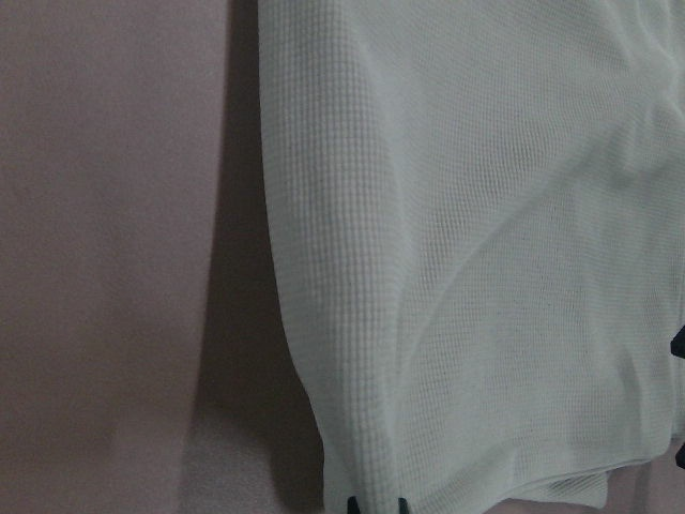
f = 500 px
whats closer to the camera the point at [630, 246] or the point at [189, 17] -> The point at [189, 17], I think.
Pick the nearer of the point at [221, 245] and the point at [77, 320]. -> Pretty sure it's the point at [77, 320].
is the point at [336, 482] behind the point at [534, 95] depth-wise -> no
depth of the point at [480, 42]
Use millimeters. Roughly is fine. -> Depth: 217 millimetres.
